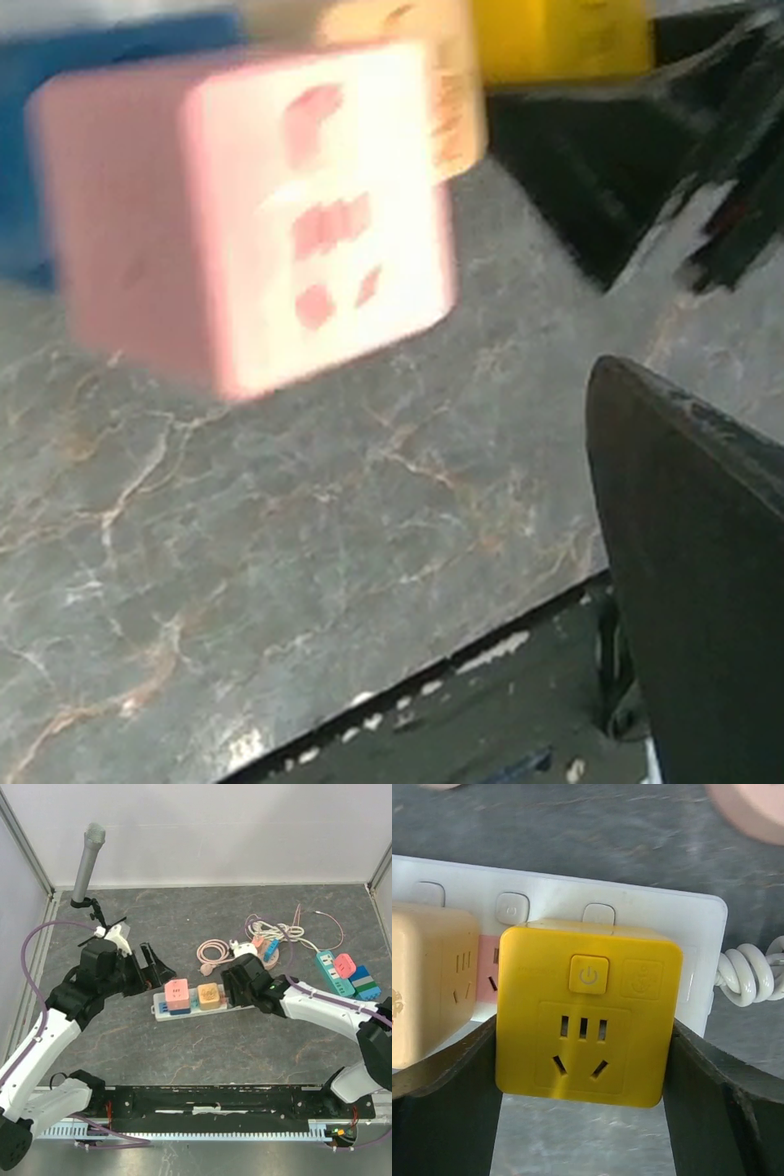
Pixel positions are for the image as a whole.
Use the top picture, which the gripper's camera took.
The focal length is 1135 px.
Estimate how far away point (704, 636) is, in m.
0.108
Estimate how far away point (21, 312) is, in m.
0.338
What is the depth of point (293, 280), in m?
0.201
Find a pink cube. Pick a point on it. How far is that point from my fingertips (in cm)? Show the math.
Where the fingertips would meet: pixel (256, 388), depth ~ 14.9 cm
Pink cube: pixel (257, 218), depth ~ 19.6 cm
Ahead = object depth - fingertip depth = 19.6 - 14.9 = 4.7 cm
Right of the fingertips ~ 0.0 cm
Down from the fingertips ~ -2.4 cm
Distance = sqrt(ahead**2 + right**2 + down**2) = sqrt(4.7**2 + 0.0**2 + (-2.4)**2) = 5.3 cm
